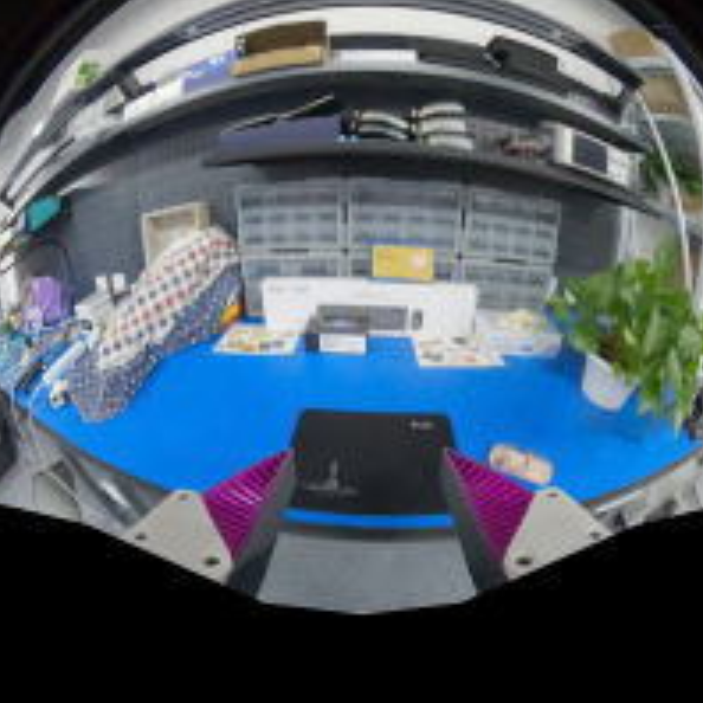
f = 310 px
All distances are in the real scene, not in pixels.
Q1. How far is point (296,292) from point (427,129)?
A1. 0.508 m

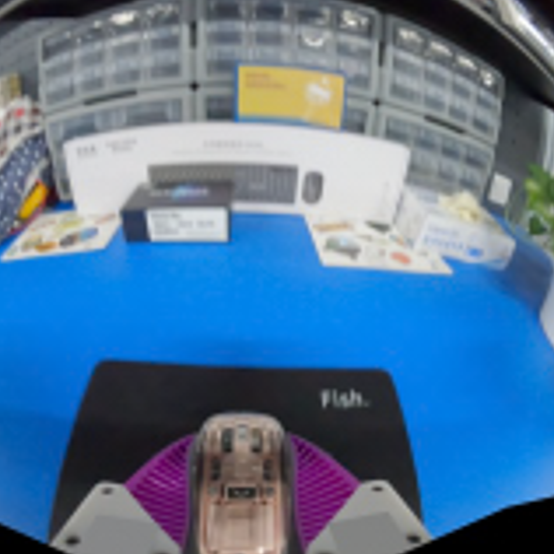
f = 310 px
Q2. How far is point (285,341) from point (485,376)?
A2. 0.224 m

